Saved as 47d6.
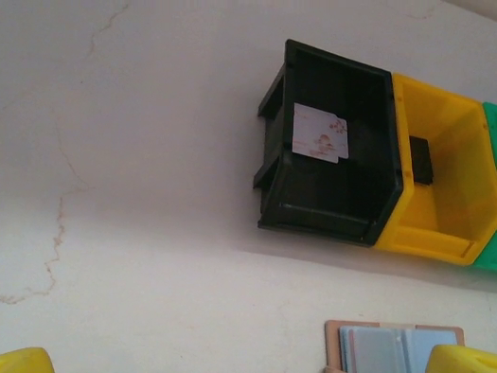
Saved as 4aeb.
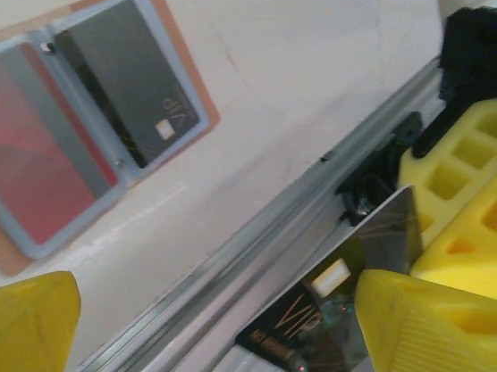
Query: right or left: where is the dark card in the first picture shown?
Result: right
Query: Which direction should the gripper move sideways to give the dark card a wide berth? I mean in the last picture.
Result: right
